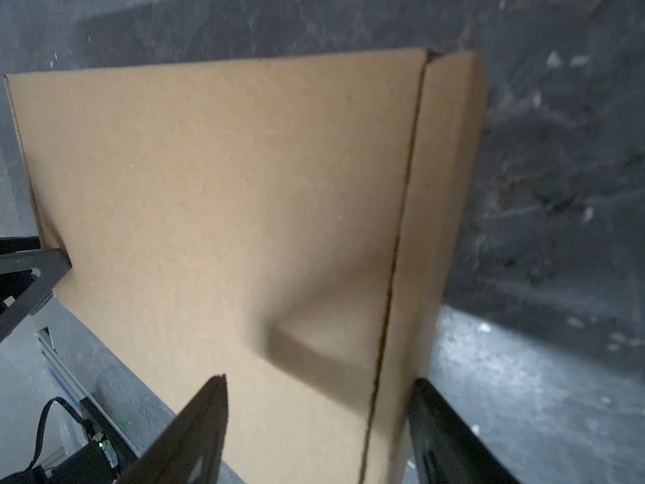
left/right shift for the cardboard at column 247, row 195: 2.2 cm left
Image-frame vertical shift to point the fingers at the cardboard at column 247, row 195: Up
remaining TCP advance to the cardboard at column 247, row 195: 3.0 cm
